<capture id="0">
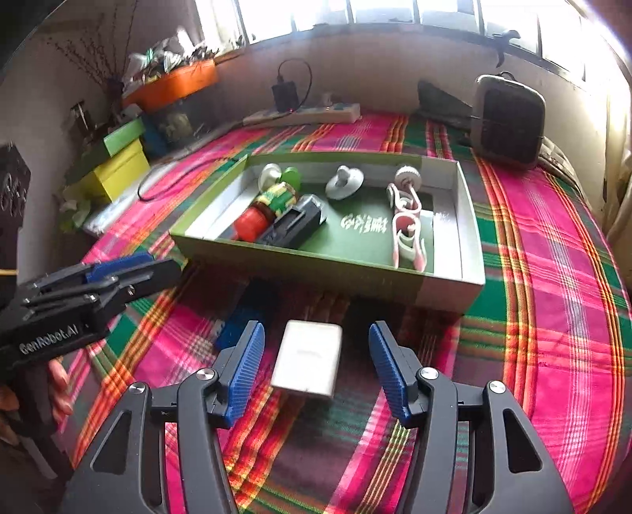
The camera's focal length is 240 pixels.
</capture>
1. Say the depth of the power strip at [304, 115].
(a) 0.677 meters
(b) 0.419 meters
(b)
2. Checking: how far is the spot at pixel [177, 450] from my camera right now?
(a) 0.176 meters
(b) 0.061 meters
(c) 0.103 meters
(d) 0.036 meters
(c)
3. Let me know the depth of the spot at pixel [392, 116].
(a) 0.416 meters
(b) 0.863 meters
(a)
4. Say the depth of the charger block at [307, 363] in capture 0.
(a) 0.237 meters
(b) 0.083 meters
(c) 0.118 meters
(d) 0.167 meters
(c)
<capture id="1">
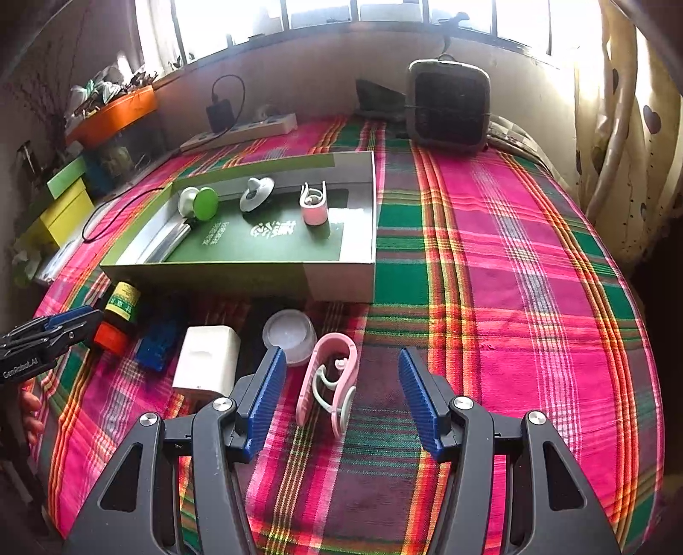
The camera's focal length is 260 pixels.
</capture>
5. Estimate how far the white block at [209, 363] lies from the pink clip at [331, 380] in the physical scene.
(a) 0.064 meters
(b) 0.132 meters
(a)
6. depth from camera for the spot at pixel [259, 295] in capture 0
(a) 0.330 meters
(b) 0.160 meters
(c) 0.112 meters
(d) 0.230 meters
(b)
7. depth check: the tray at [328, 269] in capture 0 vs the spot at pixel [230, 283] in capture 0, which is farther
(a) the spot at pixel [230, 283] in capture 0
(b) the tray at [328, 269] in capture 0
(a)
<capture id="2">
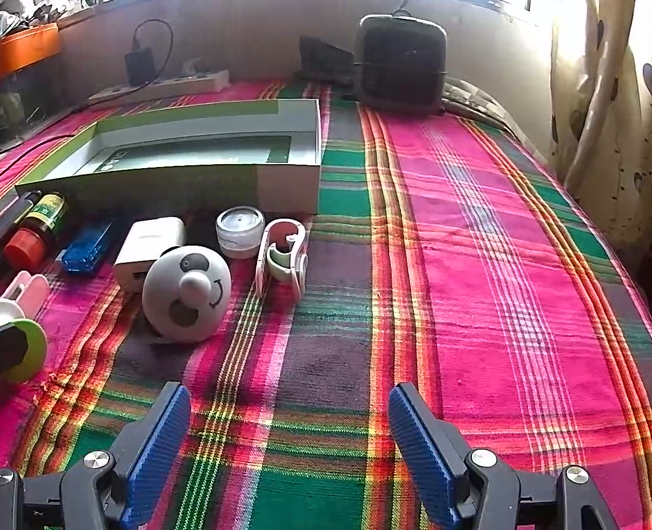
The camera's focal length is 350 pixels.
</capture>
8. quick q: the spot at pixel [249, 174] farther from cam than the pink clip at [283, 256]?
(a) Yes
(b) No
(a)
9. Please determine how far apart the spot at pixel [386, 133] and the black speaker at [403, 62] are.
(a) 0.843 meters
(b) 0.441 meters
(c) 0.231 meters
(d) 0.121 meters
(d)
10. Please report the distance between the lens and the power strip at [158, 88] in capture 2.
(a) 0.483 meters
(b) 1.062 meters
(a)
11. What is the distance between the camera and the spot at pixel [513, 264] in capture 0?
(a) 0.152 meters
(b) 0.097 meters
(a)
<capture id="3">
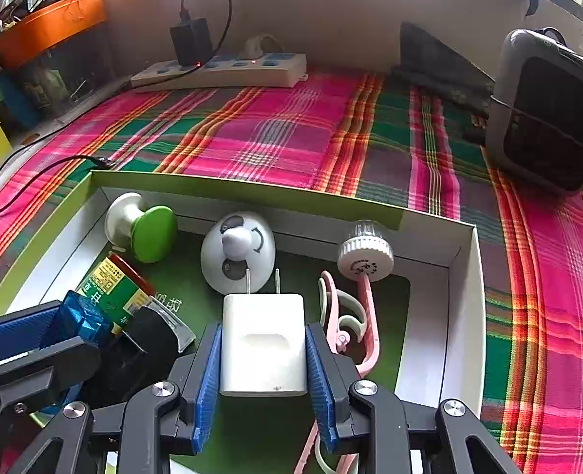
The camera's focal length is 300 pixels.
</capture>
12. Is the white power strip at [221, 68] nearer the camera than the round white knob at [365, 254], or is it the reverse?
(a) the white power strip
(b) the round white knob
(b)
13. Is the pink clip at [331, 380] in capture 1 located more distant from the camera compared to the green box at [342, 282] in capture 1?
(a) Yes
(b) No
(b)
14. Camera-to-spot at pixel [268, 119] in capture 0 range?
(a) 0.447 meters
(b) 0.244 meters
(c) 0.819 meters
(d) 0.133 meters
(a)
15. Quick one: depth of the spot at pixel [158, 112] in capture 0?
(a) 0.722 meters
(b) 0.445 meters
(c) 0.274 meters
(b)
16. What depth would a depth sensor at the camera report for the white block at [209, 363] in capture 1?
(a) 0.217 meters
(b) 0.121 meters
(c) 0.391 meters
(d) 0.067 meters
(b)
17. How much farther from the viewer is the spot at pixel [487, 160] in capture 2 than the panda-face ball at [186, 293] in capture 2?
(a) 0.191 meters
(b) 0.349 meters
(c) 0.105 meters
(a)
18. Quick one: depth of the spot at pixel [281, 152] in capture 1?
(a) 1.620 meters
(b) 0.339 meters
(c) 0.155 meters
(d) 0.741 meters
(b)
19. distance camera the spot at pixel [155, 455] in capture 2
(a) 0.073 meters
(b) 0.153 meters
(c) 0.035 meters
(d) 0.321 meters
(a)
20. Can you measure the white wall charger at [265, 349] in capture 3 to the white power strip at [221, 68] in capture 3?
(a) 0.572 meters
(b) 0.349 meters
(b)
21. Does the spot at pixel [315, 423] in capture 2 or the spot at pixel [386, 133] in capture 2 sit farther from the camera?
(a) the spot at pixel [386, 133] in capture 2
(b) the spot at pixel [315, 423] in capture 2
(a)
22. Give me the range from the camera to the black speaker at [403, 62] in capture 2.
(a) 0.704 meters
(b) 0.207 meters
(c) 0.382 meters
(c)
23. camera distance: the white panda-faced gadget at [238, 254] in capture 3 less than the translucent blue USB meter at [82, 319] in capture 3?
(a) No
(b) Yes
(a)
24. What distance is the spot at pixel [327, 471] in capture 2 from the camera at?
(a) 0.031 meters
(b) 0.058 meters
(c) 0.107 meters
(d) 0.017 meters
(c)
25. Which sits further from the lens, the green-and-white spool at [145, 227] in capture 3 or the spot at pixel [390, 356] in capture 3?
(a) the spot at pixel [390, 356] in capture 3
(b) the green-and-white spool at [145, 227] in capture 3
(b)
